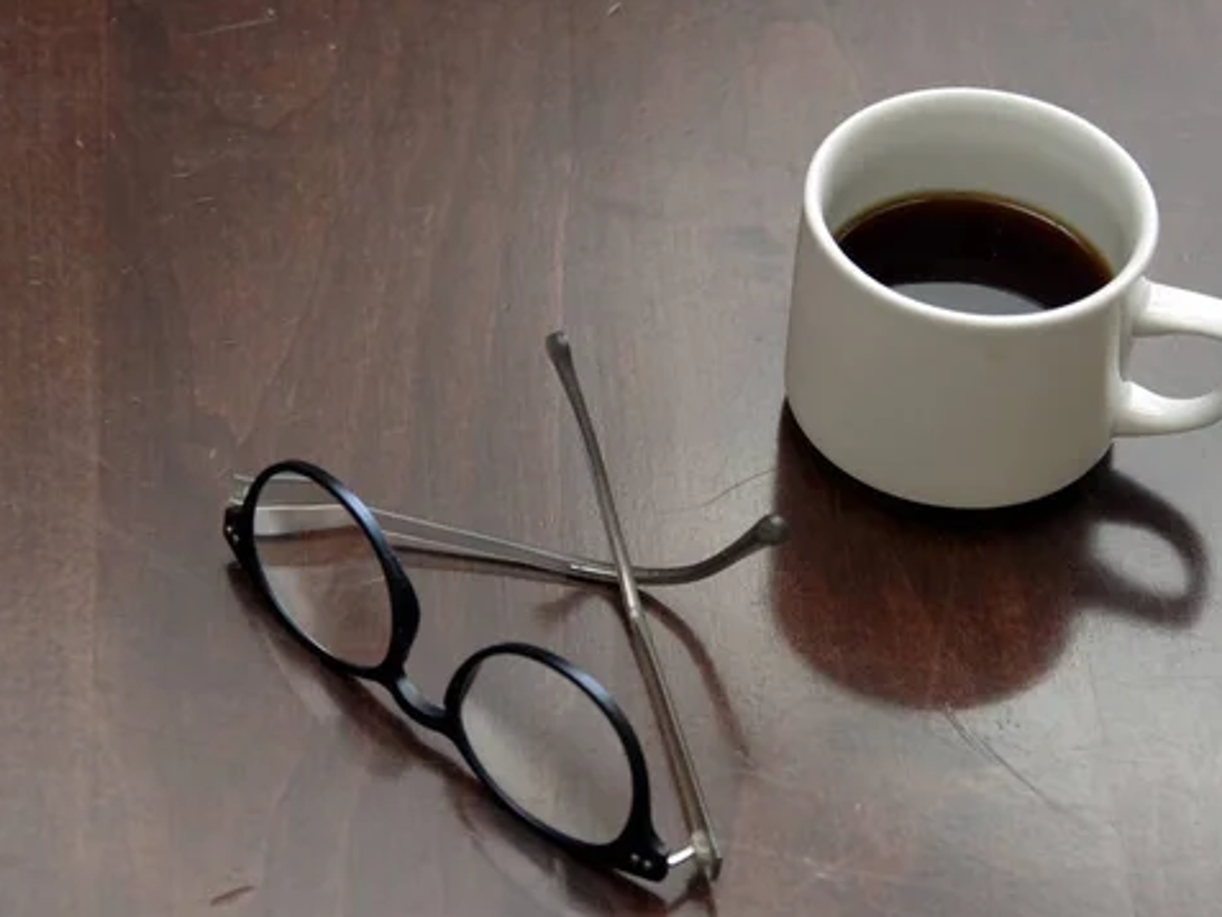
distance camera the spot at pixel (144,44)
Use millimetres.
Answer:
~818 mm
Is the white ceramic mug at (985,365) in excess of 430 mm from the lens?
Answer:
yes
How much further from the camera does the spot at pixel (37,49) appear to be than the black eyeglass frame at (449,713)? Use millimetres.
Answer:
~152 mm
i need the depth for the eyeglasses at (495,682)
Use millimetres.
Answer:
~677 mm
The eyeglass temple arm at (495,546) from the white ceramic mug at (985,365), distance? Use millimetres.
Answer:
~122 mm
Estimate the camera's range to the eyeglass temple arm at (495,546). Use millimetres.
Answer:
~702 mm
